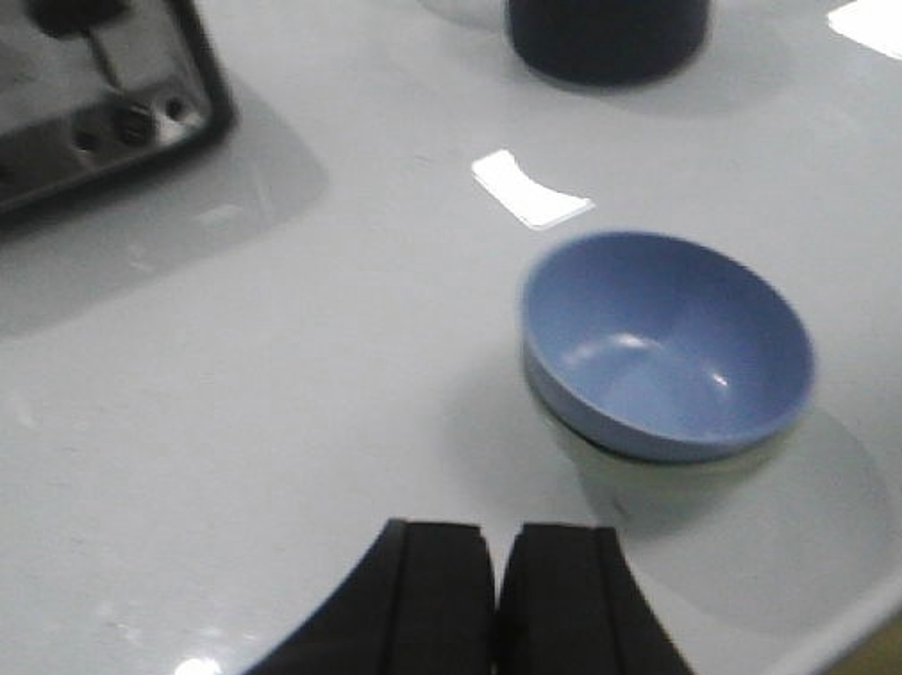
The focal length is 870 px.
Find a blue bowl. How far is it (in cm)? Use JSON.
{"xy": [665, 349], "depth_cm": 45.1}
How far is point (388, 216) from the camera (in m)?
0.578
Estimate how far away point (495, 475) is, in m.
0.430
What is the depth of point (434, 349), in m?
0.492
